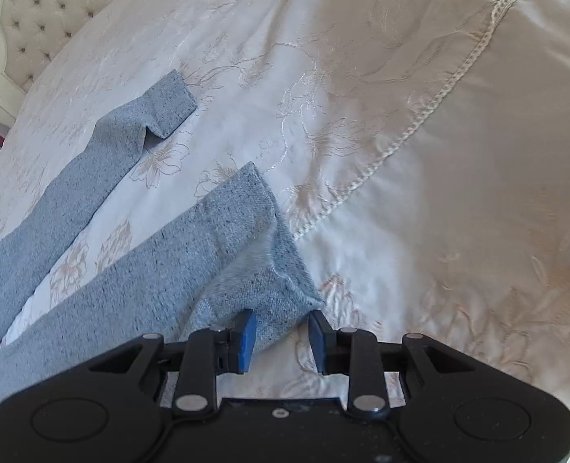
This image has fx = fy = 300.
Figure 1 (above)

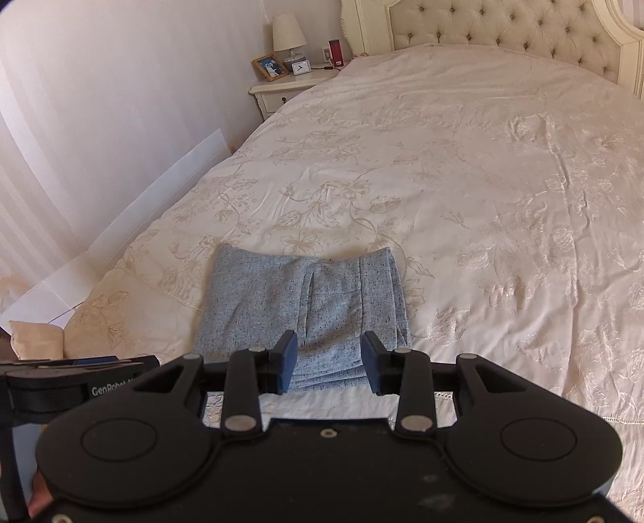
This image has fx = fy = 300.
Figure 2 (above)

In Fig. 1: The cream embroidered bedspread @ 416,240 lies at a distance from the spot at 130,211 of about 0.27 metres.
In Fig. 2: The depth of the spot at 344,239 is 0.51 metres.
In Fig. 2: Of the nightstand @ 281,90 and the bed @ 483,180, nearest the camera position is the bed.
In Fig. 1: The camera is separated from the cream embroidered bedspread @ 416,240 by 0.16 metres.
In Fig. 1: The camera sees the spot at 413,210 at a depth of 0.17 metres.
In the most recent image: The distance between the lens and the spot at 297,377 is 0.34 metres.
